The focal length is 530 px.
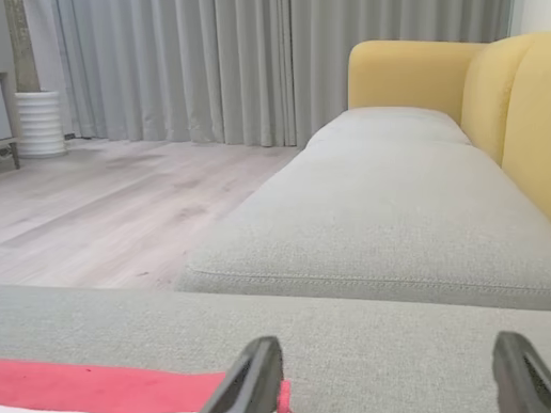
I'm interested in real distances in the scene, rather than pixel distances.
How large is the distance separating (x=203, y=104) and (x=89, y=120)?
2.861 ft

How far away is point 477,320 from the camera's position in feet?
1.358

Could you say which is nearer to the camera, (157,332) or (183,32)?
(157,332)

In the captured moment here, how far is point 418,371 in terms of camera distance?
32.8cm

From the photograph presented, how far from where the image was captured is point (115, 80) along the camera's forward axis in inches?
165.13

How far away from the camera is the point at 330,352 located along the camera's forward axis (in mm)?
357

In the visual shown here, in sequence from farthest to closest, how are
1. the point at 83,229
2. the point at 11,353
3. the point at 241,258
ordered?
the point at 83,229 > the point at 241,258 > the point at 11,353

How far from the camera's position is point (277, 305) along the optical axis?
1.501ft

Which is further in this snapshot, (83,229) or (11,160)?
(11,160)

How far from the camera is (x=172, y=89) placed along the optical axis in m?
4.107

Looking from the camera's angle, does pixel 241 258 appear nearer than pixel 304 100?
Yes

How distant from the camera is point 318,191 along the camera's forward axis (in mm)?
902

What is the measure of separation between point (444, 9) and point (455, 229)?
328.6 cm

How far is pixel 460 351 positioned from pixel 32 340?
12.13 inches

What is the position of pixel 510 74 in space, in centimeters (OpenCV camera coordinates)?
(71.1, -40.8, 159.1)

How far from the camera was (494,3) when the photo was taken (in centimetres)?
350.8

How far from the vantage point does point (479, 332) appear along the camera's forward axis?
1.271ft

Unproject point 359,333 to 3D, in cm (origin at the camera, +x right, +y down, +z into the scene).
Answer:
(6.2, 9.6, 39.0)

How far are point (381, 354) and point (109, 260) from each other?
1.484 meters

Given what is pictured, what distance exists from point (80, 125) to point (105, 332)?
13.700ft

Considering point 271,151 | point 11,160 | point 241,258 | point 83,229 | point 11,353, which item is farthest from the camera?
point 271,151

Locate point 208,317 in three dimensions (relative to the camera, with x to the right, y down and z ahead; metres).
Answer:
(-0.054, 0.090, 0.432)

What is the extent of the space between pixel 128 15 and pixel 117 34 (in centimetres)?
15.2
